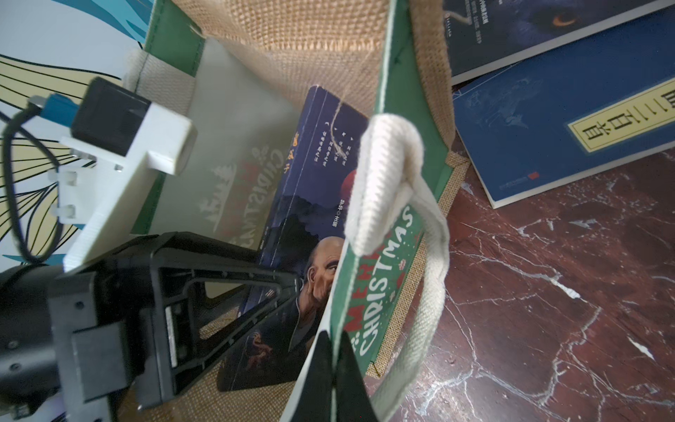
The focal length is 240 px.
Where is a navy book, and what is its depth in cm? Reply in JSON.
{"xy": [315, 205], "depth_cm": 16.9}
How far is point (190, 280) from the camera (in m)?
0.118
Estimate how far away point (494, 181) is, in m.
0.231
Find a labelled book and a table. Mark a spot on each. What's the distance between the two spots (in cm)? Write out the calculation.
Labelled book: pixel (569, 128), depth ≈ 21.1 cm
Table: pixel (547, 293), depth ≈ 21.4 cm
Offset across the image ≈ 13.8 cm
Depth offset = 21.4 - 21.1 = 0.3 cm
Distance = √(offset across the image² + depth offset²) = √(13.8² + 0.3²) = 13.8 cm
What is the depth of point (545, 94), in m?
0.225
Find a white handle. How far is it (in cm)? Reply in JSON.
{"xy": [386, 175], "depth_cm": 6.7}
